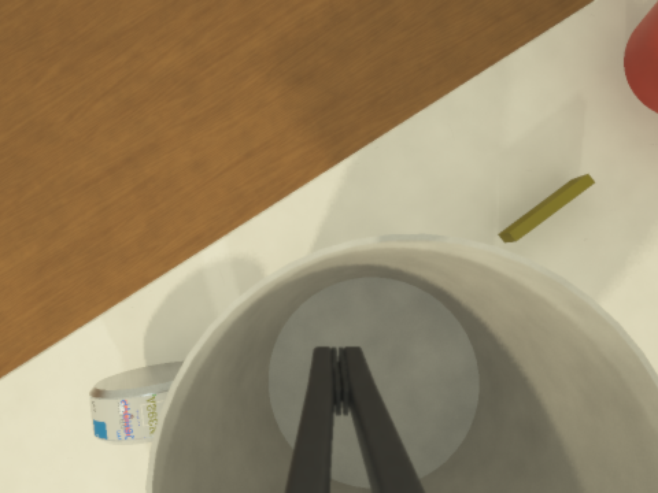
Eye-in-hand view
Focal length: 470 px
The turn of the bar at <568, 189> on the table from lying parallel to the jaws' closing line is 36 degrees.
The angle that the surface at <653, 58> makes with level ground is 80 degrees.
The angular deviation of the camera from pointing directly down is 2 degrees.
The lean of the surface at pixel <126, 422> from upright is 86 degrees.
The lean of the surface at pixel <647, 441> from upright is 1 degree.
